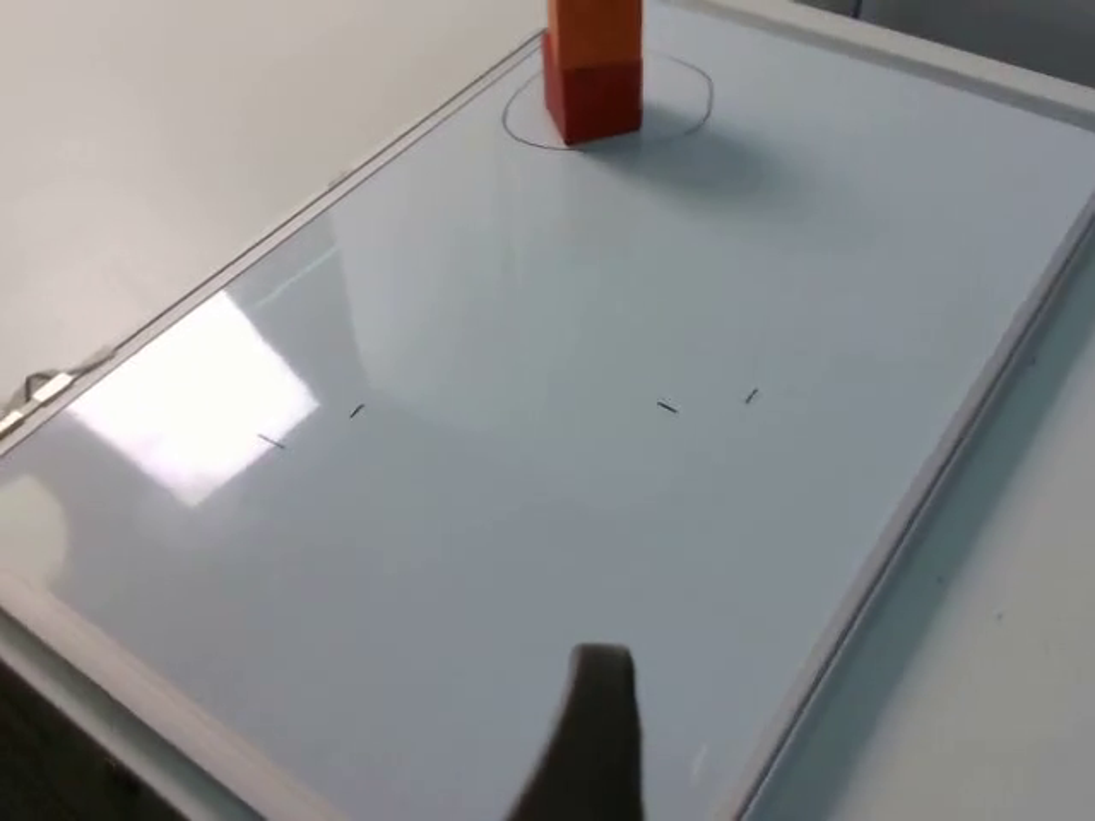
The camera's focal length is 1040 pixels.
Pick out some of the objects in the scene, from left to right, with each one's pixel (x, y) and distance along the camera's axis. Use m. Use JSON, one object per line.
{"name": "orange block", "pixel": [585, 33], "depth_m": 0.588}
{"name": "red block", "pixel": [597, 101], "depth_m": 0.621}

